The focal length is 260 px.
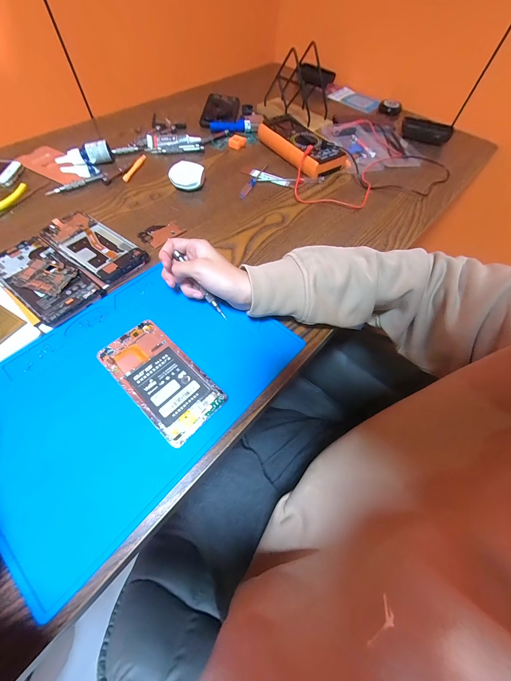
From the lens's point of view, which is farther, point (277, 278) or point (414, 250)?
point (414, 250)

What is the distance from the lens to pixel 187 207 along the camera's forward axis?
1.433ft

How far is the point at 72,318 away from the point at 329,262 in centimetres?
31.6

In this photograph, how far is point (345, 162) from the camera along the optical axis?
0.51 metres

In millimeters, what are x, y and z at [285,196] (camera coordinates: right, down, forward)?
(53, -258, 462)

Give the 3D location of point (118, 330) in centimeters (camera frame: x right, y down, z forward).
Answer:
(-16.3, -1.1, 30.7)

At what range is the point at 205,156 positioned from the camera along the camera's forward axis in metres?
0.53

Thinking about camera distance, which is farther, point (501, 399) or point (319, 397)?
point (319, 397)

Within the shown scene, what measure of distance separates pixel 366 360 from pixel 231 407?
0.34m

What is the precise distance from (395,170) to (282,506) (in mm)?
657

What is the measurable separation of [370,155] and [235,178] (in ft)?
0.96

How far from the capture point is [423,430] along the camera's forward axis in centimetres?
28.1

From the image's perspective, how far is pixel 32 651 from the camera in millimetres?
182

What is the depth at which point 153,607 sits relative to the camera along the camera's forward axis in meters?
0.40

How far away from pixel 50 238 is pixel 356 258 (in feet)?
1.36

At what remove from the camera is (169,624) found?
0.39 metres

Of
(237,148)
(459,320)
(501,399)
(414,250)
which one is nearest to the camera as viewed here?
(501,399)

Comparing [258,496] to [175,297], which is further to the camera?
[258,496]

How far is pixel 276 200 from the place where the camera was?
0.46 m

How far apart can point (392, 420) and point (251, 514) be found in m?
0.27

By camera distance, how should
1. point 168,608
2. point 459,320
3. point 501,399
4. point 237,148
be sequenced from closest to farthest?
point 501,399, point 459,320, point 168,608, point 237,148

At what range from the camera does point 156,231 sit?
0.40 metres

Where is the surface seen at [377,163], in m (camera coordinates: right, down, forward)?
(0.244, -0.355, 0.518)
